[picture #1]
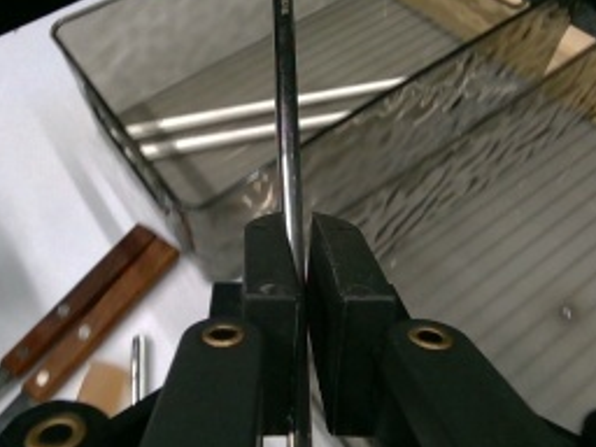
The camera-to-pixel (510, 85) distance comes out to 31.2 centimetres.
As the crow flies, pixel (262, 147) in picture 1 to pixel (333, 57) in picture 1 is 9.5 centimetres.
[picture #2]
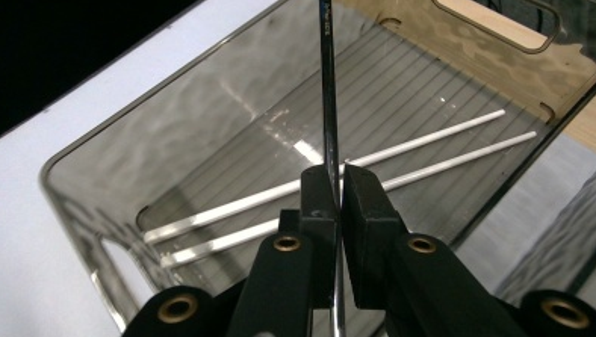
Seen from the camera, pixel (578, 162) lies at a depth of 20.0 centimetres.
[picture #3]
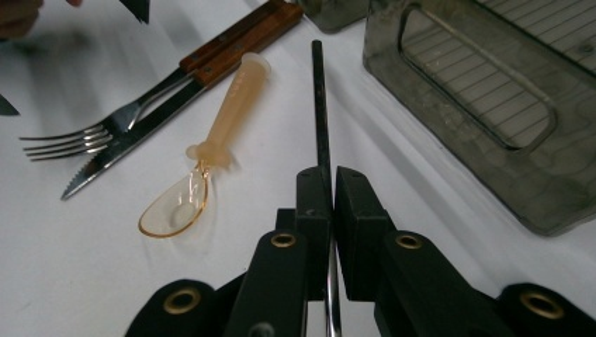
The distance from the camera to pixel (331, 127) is 18.6 centimetres.
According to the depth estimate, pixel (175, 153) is 18.7 centimetres from the camera.
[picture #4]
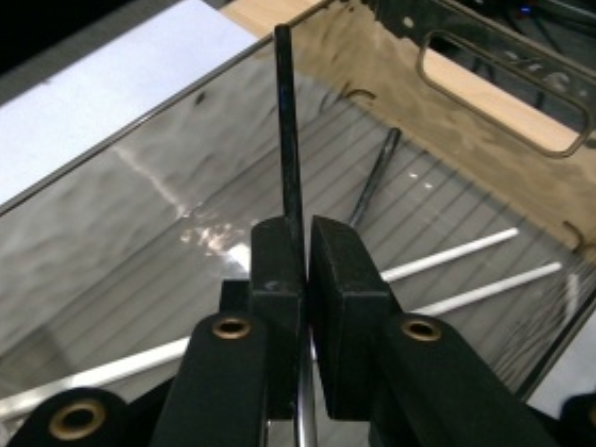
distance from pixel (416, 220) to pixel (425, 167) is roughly 3.5 centimetres
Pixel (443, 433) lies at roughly 5.2 centimetres from the camera.
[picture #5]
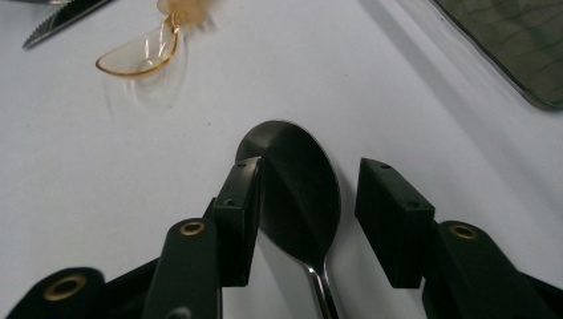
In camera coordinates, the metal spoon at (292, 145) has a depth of 10.2 centimetres.
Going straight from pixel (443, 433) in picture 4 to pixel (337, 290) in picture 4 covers 2.8 centimetres.
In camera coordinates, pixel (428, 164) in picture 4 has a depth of 25.7 centimetres.
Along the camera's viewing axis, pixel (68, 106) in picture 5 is 14.0 centimetres out.
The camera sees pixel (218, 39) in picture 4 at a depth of 30.2 centimetres.
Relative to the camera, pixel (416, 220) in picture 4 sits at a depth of 23.8 centimetres.
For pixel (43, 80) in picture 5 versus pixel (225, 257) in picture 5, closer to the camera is pixel (225, 257) in picture 5.
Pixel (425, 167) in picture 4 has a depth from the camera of 25.6 centimetres.
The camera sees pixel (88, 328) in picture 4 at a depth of 19.9 centimetres.
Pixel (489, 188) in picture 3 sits 15.5 centimetres from the camera.
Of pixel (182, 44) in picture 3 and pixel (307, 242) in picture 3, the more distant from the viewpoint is pixel (182, 44) in picture 3.
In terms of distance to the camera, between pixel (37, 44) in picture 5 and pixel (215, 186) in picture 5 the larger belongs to pixel (37, 44) in picture 5.
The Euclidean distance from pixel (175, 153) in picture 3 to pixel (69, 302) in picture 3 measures 9.2 centimetres.
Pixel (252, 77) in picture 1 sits 34.3 centimetres from the camera.
